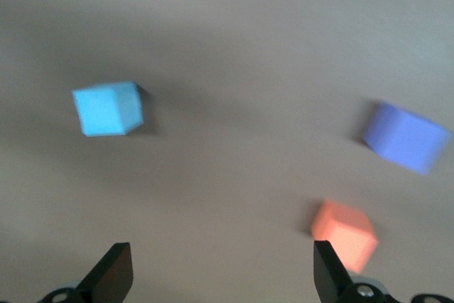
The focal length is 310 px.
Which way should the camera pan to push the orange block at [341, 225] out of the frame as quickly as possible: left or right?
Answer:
left
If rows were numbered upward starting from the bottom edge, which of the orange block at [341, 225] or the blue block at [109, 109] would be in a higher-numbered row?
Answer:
the blue block
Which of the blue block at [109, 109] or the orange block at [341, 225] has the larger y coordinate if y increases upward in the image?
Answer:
the blue block
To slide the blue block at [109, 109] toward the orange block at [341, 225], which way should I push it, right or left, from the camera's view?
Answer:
right
